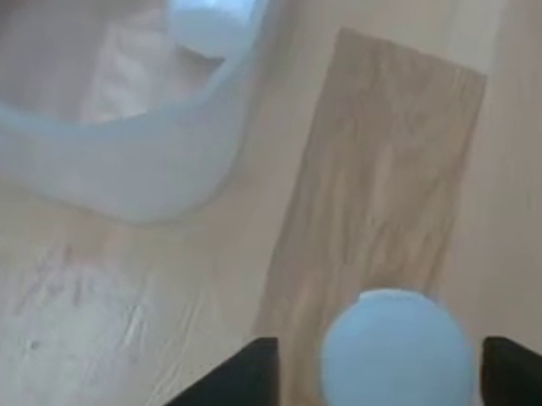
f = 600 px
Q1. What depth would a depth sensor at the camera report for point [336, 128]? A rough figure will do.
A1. Approximately 18 centimeters.

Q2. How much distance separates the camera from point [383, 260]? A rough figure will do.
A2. It's roughly 17 centimeters from the lens.

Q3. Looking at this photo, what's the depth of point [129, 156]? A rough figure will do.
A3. 17 centimeters.

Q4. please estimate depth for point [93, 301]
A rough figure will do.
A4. Somewhere near 16 centimeters.

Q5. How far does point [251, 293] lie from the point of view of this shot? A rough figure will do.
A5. Estimated at 16 centimeters.

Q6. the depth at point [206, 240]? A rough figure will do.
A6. Roughly 16 centimeters.

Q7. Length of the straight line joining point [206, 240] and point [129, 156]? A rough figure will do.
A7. 3 centimeters

